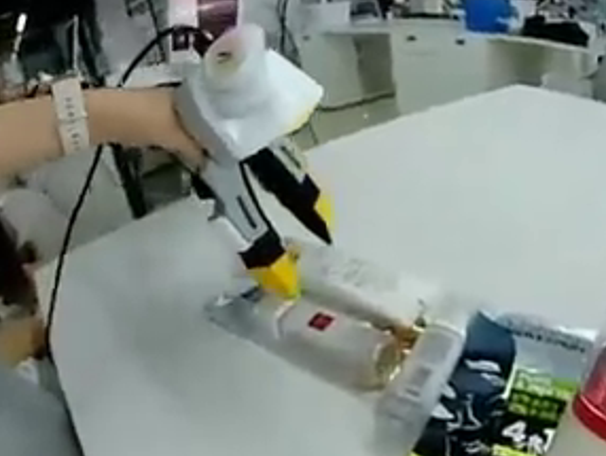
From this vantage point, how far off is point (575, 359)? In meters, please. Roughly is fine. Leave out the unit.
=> 0.27
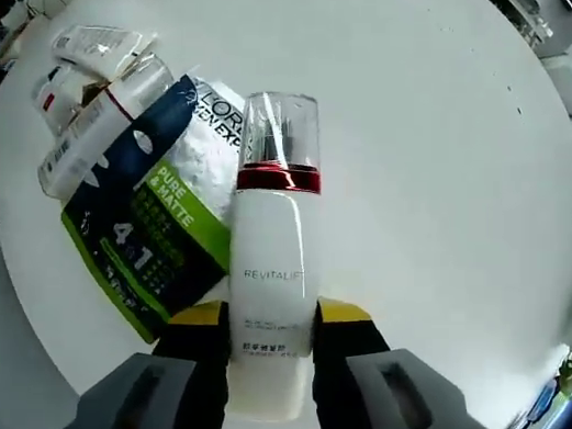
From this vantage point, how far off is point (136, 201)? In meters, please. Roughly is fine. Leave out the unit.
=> 0.12
